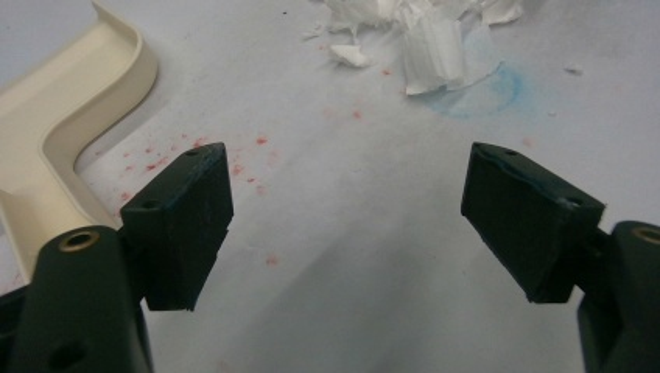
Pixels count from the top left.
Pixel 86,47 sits 22 cm from the camera.
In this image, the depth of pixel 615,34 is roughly 15 cm.
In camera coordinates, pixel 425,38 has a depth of 16 cm.
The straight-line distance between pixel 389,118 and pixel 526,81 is 6 cm.
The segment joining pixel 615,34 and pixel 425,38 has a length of 9 cm.
